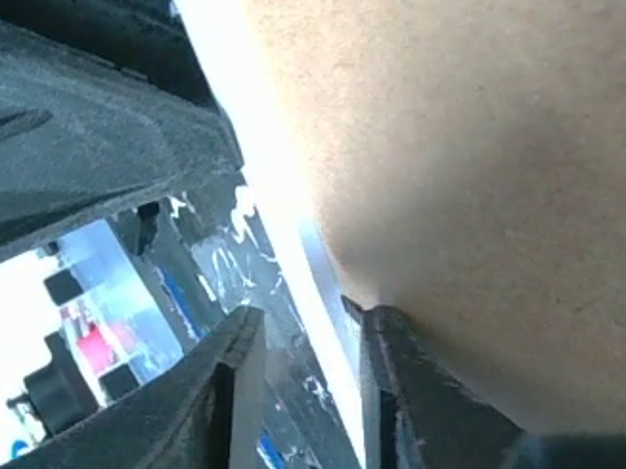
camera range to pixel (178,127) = 153 mm
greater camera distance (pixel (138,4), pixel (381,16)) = pixel (138,4)
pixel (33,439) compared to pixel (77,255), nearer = pixel (77,255)
